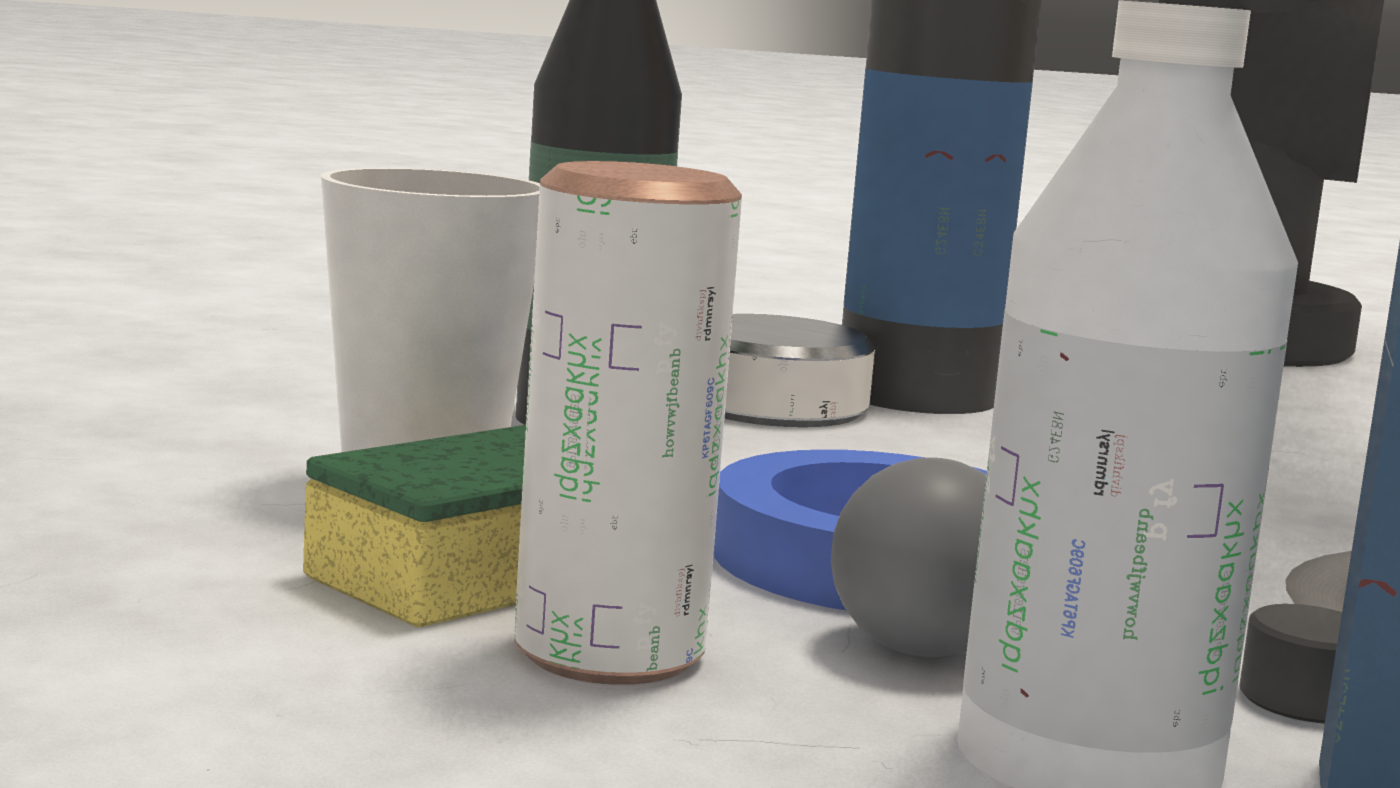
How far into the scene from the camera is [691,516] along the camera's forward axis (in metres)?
0.501

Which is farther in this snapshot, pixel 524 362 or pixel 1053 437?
pixel 524 362

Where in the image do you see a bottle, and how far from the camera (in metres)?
[1131,432], 0.432 metres

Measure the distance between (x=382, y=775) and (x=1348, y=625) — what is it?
0.756ft

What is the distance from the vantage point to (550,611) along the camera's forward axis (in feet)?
1.649

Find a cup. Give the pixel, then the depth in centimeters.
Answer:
(427, 299), 62.2 centimeters

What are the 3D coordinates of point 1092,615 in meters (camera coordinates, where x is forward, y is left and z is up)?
(0.442, -0.091, -0.051)

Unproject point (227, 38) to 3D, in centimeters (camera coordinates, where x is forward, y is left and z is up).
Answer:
(371.0, 92.0, 69.2)

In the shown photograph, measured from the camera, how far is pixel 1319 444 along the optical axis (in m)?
0.862

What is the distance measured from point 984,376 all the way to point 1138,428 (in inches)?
17.36

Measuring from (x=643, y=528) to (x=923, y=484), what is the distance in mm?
83

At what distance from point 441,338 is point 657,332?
6.39 inches

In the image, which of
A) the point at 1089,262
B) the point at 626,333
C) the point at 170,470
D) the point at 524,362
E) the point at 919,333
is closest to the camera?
the point at 1089,262

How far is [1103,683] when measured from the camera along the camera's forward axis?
44.4 centimetres

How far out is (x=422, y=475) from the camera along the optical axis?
55.5 centimetres

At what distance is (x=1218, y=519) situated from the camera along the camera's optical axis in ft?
1.441

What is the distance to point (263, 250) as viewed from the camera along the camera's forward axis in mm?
1178

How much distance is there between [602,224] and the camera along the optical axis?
47.7 centimetres

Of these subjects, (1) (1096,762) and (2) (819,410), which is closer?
(1) (1096,762)
